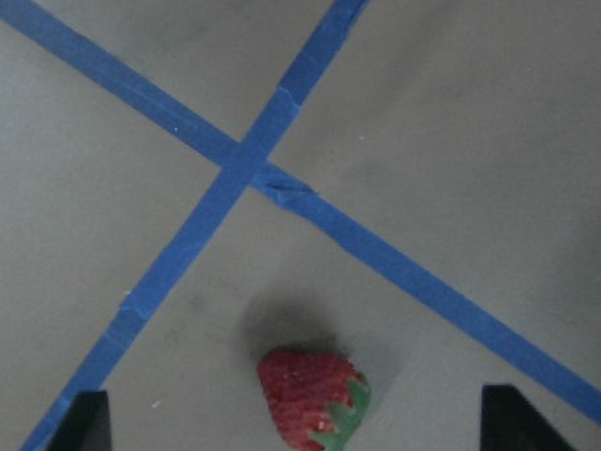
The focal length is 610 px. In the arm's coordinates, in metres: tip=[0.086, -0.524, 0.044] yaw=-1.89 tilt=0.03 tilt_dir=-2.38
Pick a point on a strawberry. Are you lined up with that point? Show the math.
Strawberry: at (314, 391)
Going straight down, the gripper lands at: (278, 335)
Error right in the picture ~ 0.009 m
Error up in the picture ~ -0.009 m
Picture right, in the arm's axes = (cos(yaw), sin(yaw)) = (cos(-1.89), sin(-1.89)) = (-0.314, -0.949)
Picture up, in the arm's axes = (-sin(yaw), cos(yaw)) = (0.949, -0.314)
Move = error right * picture right + error up * picture up = 0.009 * (-0.314, -0.949) + (-0.009) * (0.949, -0.314) = (-0.011, -0.006) m
Goal = tip + move = (0.086, -0.524) + (-0.011, -0.006) = (0.075, -0.530) m
Length of the move = sqrt((-0.011)**2 + (-0.006)**2) = 0.013 m
Lined up (within 0.02 m)? 0.013 < 0.02, so yes
